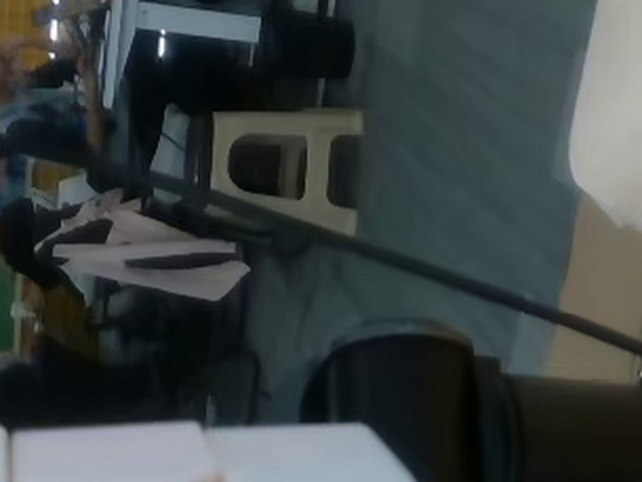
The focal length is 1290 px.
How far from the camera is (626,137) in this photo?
701 mm

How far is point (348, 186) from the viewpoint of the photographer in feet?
11.76

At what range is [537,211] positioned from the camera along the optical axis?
241.6 cm

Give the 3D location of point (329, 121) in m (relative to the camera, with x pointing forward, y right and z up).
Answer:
(3.493, 0.023, 0.322)

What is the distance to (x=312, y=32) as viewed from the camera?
137.63 inches

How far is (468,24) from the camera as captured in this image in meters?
2.75

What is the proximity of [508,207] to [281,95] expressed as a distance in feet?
4.48

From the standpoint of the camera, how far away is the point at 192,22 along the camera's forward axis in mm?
3493

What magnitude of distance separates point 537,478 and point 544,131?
6.574 ft

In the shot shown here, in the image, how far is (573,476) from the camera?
17.54 inches

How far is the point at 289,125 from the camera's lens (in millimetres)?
3468

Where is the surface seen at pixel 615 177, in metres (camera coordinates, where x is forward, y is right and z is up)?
(0.714, 0.164, 0.035)

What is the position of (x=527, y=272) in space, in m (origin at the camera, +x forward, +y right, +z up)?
(2.458, 0.396, -0.060)

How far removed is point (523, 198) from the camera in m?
2.48
